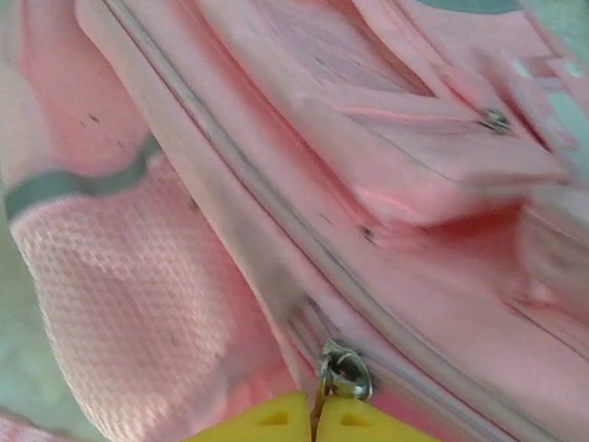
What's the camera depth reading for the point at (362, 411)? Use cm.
8.1

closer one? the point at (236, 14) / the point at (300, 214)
point at (300, 214)

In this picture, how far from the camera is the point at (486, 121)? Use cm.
20.0

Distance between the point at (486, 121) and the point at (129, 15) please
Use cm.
13.8

